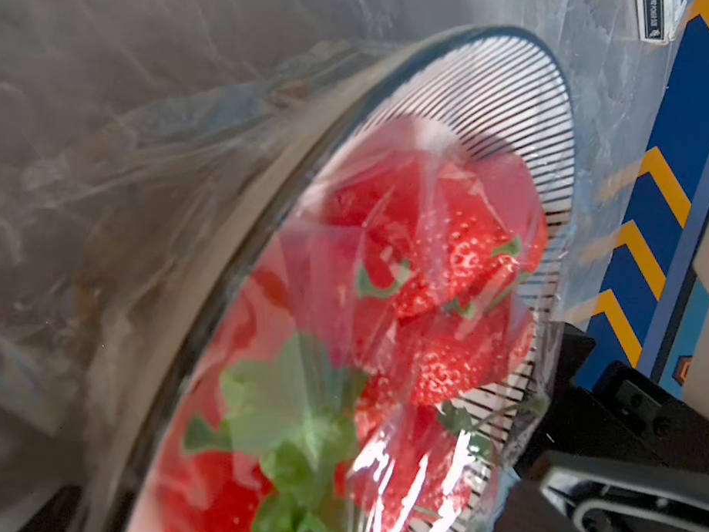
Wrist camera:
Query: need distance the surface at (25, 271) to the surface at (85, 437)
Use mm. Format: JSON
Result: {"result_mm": 38}
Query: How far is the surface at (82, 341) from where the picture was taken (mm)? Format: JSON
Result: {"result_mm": 95}
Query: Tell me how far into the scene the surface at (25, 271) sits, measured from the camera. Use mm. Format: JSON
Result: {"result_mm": 82}
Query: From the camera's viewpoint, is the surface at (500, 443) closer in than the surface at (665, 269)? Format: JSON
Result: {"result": true}
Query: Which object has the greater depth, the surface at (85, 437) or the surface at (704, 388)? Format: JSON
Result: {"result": "surface at (704, 388)"}
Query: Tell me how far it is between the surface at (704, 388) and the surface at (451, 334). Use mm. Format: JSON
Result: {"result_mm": 141}
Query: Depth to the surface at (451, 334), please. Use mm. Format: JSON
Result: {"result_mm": 131}
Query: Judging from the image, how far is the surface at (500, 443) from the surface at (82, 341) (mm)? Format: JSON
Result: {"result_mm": 168}
